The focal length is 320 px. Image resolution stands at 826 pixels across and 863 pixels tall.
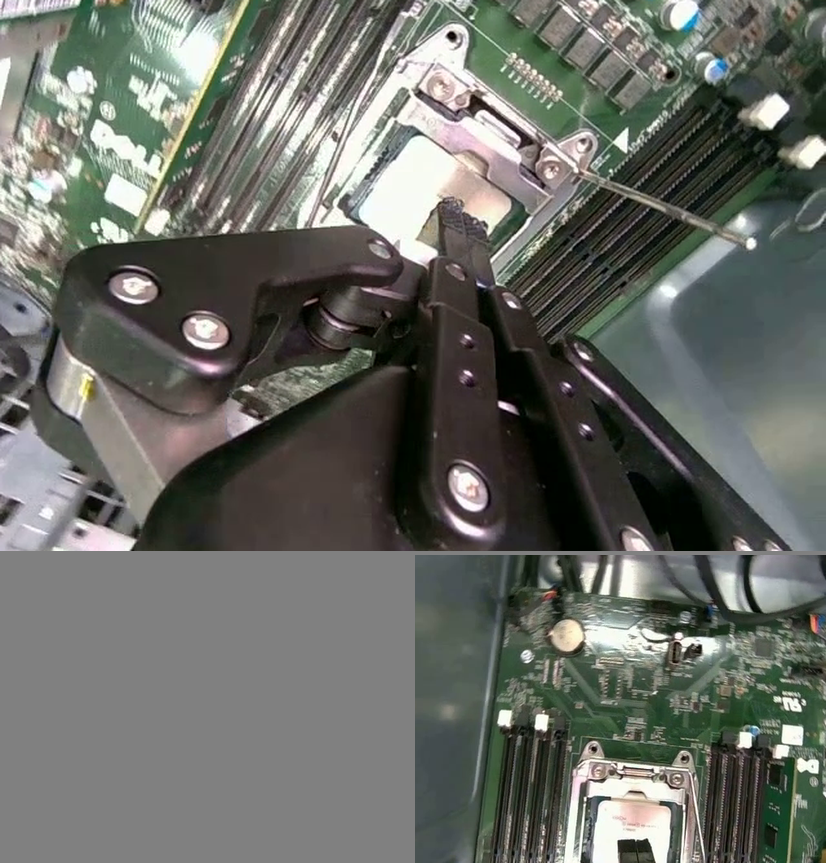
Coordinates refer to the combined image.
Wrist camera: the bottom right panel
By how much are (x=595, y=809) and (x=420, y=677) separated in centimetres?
11.4

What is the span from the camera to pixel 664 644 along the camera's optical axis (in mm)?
203

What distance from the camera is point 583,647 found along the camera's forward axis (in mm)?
200

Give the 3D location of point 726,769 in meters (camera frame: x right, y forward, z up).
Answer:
(0.064, 0.193, -0.036)

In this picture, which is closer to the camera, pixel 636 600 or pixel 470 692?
pixel 470 692

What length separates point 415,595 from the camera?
0.378 ft

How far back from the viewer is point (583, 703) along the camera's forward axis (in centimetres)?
19.7

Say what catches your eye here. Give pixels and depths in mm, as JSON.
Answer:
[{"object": "socket", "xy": [582, 796], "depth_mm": 189}, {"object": "chip", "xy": [630, 820], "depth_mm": 183}]

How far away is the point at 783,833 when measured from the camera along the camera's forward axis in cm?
16.6

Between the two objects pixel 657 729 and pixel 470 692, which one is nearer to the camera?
pixel 470 692

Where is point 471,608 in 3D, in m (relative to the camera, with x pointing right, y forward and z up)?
(-0.074, 0.161, 0.050)

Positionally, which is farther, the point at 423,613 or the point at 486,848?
the point at 486,848

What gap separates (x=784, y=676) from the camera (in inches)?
8.02

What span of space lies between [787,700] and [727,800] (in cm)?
7.4

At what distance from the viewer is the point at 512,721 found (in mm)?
181

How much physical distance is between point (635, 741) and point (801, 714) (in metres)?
0.105

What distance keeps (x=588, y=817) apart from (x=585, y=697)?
0.236ft

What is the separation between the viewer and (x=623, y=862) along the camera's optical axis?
0.420 feet
